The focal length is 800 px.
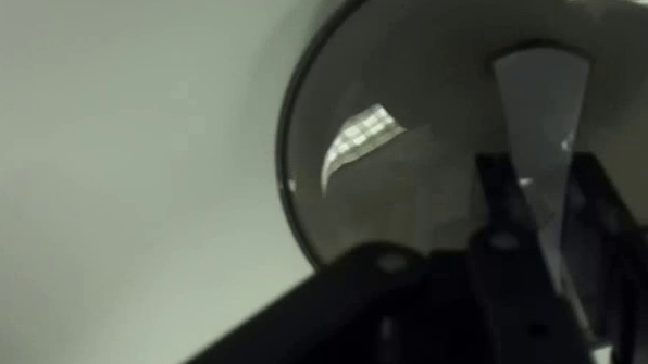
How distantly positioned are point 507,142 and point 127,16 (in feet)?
0.297

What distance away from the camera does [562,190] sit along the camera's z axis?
164 millimetres

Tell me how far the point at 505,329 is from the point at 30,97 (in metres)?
0.140

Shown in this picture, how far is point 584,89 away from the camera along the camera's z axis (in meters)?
0.166

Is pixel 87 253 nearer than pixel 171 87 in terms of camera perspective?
No

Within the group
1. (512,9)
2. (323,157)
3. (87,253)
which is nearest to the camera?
(512,9)

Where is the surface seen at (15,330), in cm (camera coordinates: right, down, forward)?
(-8.8, 4.2, 24.2)

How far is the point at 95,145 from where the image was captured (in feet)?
0.665

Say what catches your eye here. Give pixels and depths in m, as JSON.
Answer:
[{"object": "lid", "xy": [424, 75], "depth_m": 0.175}]

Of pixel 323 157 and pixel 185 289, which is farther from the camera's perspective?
pixel 185 289

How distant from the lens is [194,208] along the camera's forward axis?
0.692 ft

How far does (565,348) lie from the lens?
0.312 feet

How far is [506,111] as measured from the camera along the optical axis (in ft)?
0.548

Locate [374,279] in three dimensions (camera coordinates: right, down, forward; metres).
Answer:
(0.007, 0.014, 0.117)

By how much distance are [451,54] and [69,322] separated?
13.8cm

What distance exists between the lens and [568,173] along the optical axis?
15.9 cm

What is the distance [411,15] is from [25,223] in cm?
11.9

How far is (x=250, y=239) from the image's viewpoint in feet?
0.707
